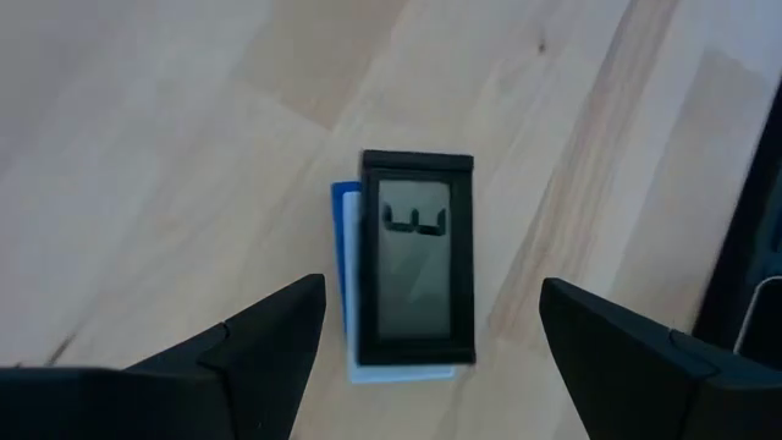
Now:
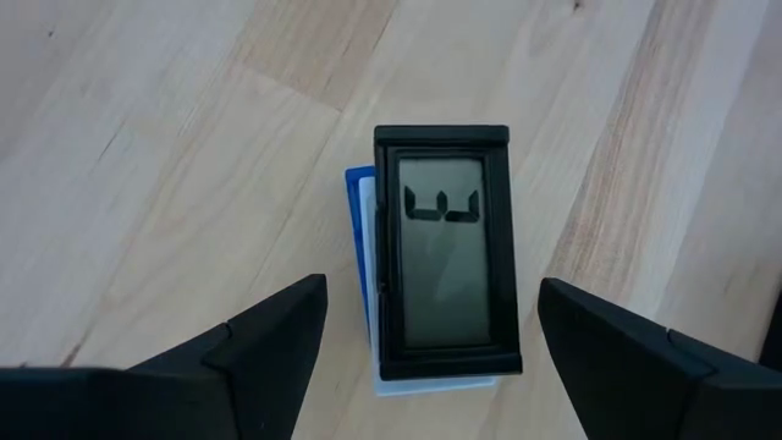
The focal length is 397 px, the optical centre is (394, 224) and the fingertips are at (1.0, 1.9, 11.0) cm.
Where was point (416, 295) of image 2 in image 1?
[389, 295]
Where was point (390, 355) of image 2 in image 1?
[367, 346]
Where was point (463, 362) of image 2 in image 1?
[427, 350]
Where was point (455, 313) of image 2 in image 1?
[422, 312]
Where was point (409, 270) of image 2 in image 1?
[384, 274]
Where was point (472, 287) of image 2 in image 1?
[437, 291]
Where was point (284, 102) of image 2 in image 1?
[278, 119]
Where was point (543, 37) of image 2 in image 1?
[510, 74]
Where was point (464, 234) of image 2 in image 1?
[433, 245]
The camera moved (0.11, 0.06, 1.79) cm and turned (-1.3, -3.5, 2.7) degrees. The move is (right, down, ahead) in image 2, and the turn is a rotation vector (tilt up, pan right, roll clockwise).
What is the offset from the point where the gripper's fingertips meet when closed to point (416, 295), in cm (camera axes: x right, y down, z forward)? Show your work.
In image 1: (389, 295)
Lens distortion: small, but the shift is too small to rely on once the turn is undone
Depth by eye ≈ 10.0 cm
Right of the camera = (x - centre x) × depth / focal length = (416 - 394) × 10.0 / 397 = 0.6 cm
Down from the camera = (y - centre y) × depth / focal length = (295 - 224) × 10.0 / 397 = 1.8 cm
Offset = (right, down, depth) - fingertips = (0.6, 1.8, 10.0) - (1.0, 1.9, 11.0) = (-0.4, -0.1, -1.0) cm
Between the fingers? yes
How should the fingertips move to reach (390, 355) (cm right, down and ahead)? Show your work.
In image 1: (367, 346)
Lens distortion: small
Corrected for the turn = (367, 346) rotated by (1.3, 3.5, -2.7) degrees = (397, 337)
Disparity in y = 337 - 355 = -18 px
Pixels from centre = 337 - 224 = 113 px
Depth = (focal length × move down - pixels from centre × move ahead) / disparity = (397 × 0.06 - 113 × 1.79) / (-18) = (23.82 - 202.27) / (-18) = -178.45 / (-18) = 9.9 cm
Right of the camera = (x - centre x) × depth / focal length = (390 - 394) × 9.9 / 397 = -0.1 cm
Down from the camera = (y - centre y) × depth / focal length = (355 - 224) × 9.9 / 397 = 3.3 cm
Offset = (right, down, depth) - fingertips = (-0.1, 3.3, 9.9) - (1.0, 1.9, 11.0) = (-1.1, 1.4, -1.1) cm
Between the fingers? yes
